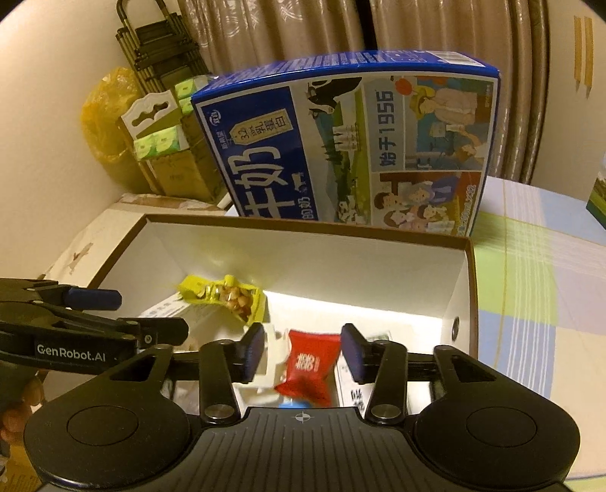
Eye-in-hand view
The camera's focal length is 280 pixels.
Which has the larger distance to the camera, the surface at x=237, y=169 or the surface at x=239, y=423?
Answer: the surface at x=237, y=169
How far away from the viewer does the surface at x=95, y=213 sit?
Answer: 1.257 meters
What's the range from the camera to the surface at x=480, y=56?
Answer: 0.785 meters
